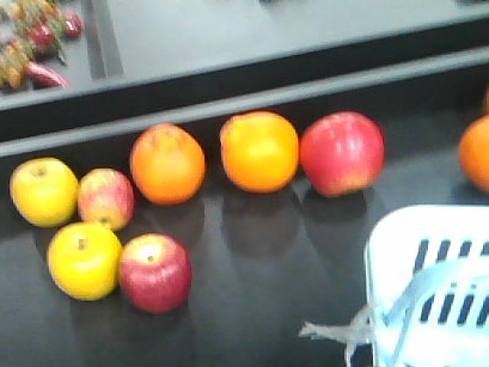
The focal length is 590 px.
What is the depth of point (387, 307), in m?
0.418
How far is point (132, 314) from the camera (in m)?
0.630
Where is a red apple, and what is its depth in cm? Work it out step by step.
Position in the image: (343, 146)
Edges: (330, 115), (355, 190)
Size in pixels = √((355 − 330)² + (190 − 115)²) = 79 px
Actual size ≈ 9.0 cm
Distance from the camera = focal length × actual size ÷ size in pixels = 590 × 9.0 ÷ 79 = 67.2 cm
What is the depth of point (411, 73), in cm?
75.6
